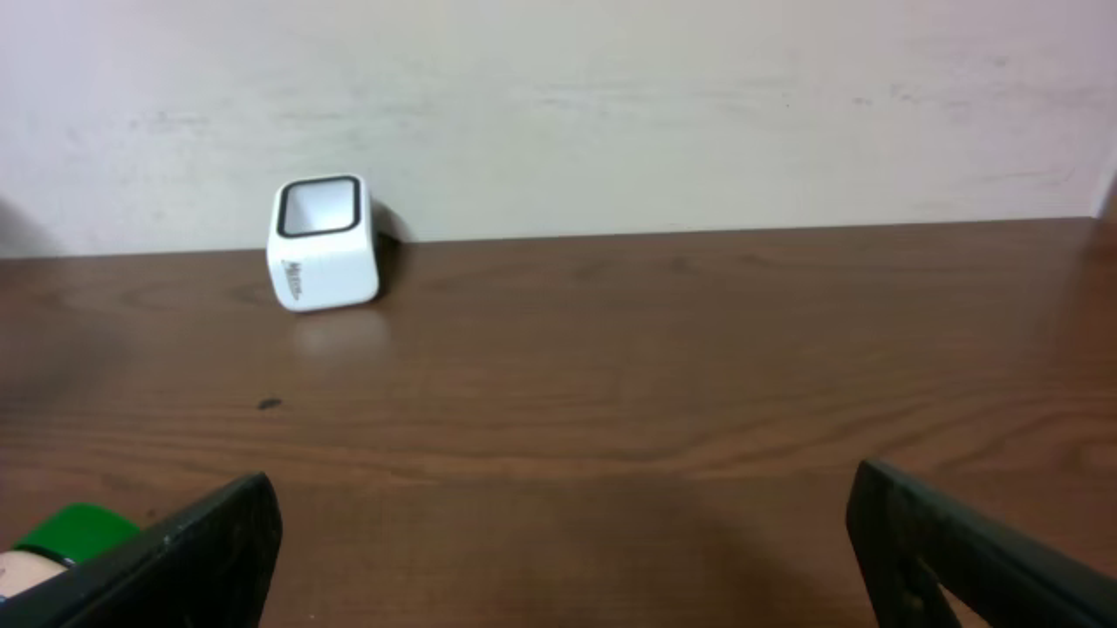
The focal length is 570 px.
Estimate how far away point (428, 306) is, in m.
0.49
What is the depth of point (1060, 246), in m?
0.53
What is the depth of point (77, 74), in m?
0.54
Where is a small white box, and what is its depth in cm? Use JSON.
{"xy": [323, 234], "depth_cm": 47.6}
